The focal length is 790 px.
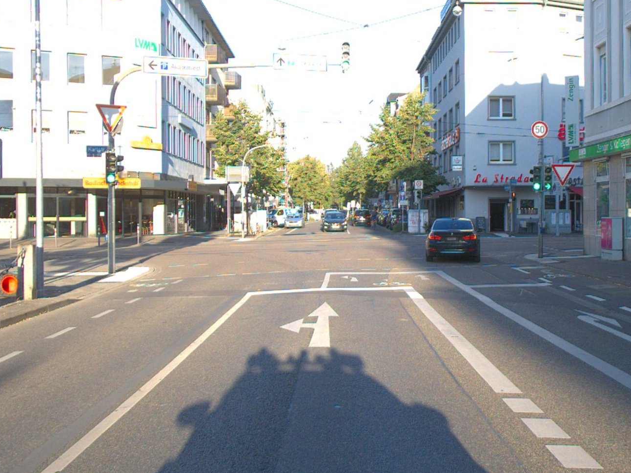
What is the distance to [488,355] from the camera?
28.5ft

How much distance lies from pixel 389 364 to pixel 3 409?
359 cm

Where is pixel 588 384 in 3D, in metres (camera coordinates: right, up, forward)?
(2.54, -1.31, 7.23)

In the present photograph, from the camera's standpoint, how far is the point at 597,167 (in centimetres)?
2704

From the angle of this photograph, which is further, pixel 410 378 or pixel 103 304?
pixel 103 304

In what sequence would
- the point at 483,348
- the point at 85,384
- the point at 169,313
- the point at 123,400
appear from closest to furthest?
the point at 123,400 → the point at 85,384 → the point at 483,348 → the point at 169,313

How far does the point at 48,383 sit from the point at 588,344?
6.20m

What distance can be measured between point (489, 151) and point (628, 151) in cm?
3253

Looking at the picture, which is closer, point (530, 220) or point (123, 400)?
point (123, 400)

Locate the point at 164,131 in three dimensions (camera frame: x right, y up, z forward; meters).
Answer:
(-9.12, 6.08, 48.40)

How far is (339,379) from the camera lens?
7236 mm

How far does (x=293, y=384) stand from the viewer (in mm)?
7032

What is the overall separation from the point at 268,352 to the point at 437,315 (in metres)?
4.07

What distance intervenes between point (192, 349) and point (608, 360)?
185 inches

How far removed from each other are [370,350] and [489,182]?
47344mm

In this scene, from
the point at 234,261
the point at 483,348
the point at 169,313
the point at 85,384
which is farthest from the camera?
the point at 234,261

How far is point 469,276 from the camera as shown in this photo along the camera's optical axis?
19.6 metres

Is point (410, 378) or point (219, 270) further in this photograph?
point (219, 270)

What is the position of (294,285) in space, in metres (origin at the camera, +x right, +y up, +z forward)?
(-0.44, -0.99, 16.54)

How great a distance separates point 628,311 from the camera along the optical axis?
13.2 m

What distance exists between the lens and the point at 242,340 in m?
9.86

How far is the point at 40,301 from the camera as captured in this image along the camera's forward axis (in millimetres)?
14637

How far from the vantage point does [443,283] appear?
17707mm
